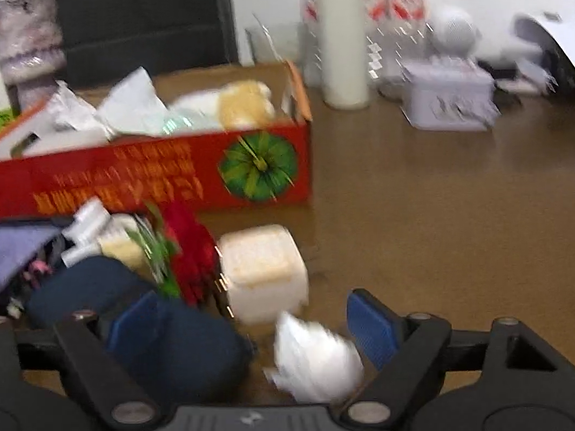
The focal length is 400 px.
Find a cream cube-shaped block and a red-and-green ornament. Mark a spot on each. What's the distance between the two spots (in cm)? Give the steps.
Cream cube-shaped block: at (263, 275), depth: about 20.3 cm
Red-and-green ornament: at (182, 253), depth: about 20.7 cm
Gap across the image: about 4.3 cm
Depth gap = 20.7 - 20.3 = 0.4 cm
Distance = sqrt(gap across the image^2 + depth gap^2) = sqrt(4.3^2 + 0.4^2) = 4.3 cm
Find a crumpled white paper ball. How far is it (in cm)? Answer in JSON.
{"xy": [317, 361], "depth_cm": 16.2}
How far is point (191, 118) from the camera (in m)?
0.398
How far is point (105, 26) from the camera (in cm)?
51.4
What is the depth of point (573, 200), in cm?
26.9
